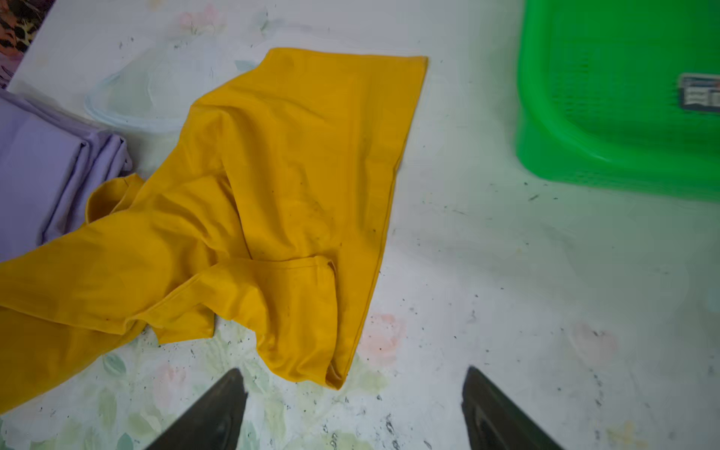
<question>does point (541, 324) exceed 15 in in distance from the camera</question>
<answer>Nope</answer>
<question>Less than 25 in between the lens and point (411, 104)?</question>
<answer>Yep</answer>
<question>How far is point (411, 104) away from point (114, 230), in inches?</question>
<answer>Somewhere around 12.6 in.</answer>
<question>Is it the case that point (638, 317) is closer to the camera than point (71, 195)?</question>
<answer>Yep</answer>
